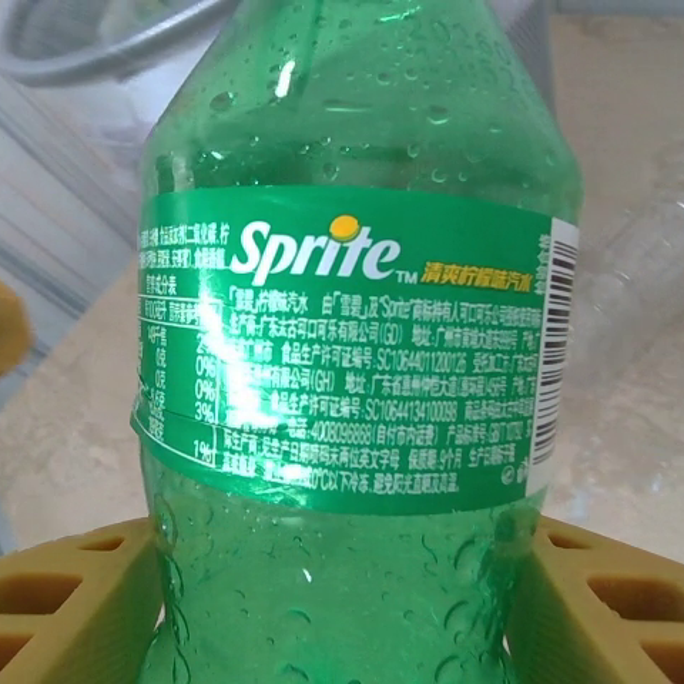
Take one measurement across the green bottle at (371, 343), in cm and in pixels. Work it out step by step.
True size: about 5.1 cm
Opposite edges: (142, 335), (563, 351)
Size in the image = sqrt((563 - 142)^2 + (351 - 335)^2) = 421 px
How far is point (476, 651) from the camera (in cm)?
6.8
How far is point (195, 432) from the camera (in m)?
0.062
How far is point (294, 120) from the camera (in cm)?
5.7
